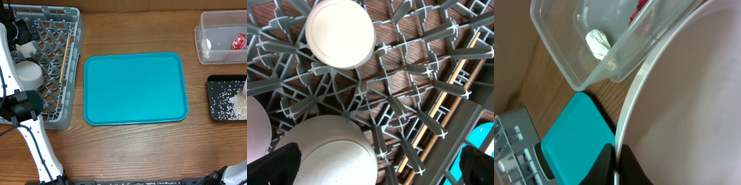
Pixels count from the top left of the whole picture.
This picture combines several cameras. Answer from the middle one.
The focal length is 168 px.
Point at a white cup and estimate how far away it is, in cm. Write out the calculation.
Position in the image: (340, 33)
Edge pixels: (305, 34), (376, 34)
Span in pixels = 376 - 305 = 71 px
Physical span: about 5.8 cm
Distance from the camera = focal length * physical span / span in pixels = 168 * 5.8 / 71 = 13.7 cm
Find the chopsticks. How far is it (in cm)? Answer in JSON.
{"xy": [438, 103], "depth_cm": 25.7}
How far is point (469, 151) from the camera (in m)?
0.09
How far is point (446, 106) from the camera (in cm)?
27.8
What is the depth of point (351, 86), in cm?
25.0
